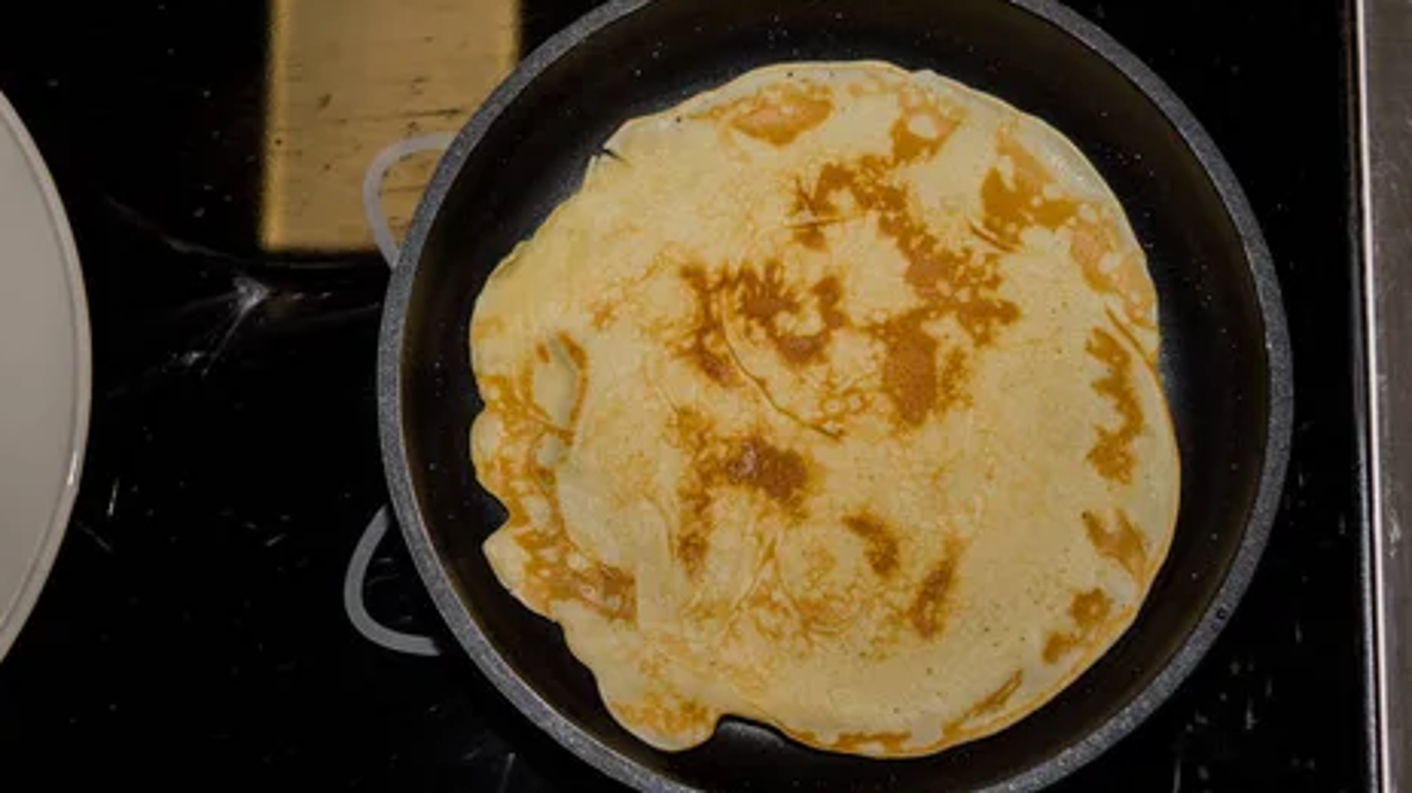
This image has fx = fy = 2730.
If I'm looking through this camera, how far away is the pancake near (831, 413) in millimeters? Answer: roughly 876 millimeters
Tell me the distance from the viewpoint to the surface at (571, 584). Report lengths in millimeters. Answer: roughly 883 millimeters
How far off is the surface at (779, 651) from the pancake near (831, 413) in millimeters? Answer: roughly 78 millimeters
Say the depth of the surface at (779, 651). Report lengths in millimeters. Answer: roughly 875 millimeters
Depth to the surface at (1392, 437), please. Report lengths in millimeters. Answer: roughly 896 millimeters
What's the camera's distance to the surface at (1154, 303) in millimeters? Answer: roughly 882 millimeters
